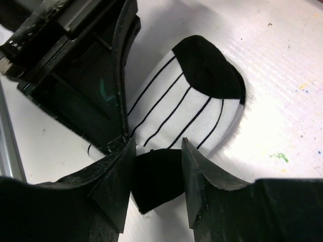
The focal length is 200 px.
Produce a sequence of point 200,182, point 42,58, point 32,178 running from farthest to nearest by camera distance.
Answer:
point 32,178 → point 42,58 → point 200,182

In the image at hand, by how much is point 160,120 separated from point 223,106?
0.171 feet

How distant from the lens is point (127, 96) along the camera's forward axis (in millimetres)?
193

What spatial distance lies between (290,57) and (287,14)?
3.7cm

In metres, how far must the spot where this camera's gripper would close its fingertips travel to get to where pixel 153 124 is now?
0.025

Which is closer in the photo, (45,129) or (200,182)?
(200,182)

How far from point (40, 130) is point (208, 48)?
8.22 inches

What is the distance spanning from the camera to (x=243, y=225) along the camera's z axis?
40mm

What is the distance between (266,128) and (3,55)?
0.173 m

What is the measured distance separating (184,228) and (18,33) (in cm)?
16.8

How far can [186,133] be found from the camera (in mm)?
157

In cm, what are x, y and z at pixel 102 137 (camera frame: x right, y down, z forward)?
(-4.8, 1.3, 15.2)

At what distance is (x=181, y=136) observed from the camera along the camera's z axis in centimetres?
15.8

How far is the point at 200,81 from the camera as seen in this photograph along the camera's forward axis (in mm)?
160

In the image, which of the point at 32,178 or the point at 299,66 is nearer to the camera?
the point at 299,66

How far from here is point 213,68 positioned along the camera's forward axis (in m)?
0.156

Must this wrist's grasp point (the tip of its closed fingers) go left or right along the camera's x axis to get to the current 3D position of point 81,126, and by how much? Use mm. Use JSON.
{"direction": "left", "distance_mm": 58}

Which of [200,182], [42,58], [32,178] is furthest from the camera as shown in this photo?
[32,178]

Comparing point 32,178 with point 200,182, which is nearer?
point 200,182

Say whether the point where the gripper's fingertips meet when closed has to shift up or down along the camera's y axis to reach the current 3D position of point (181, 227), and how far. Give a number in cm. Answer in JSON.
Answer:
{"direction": "down", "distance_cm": 5.9}

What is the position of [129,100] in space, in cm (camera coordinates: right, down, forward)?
(-3.5, -1.9, 19.0)

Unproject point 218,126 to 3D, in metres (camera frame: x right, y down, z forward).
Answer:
(0.040, 0.005, 0.148)

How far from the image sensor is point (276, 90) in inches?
5.54

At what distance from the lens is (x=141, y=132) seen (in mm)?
172

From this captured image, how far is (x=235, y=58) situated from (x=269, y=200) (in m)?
0.147

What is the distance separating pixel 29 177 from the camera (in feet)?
0.725

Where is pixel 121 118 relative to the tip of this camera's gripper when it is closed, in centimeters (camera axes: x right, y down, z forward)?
(-2.8, -2.0, 0.1)
